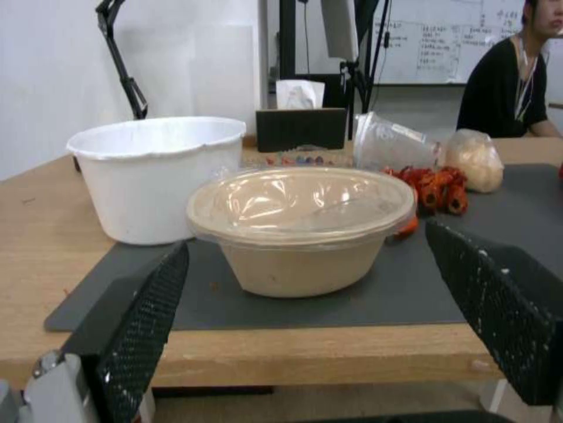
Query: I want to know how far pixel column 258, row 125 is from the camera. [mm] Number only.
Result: 691
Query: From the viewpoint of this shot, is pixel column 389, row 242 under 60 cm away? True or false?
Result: true
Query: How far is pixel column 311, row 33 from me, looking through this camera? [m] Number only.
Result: 2.495
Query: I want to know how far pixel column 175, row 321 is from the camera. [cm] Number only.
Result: 24.0
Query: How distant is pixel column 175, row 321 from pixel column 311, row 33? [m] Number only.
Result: 2.607
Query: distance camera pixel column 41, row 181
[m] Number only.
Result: 0.552
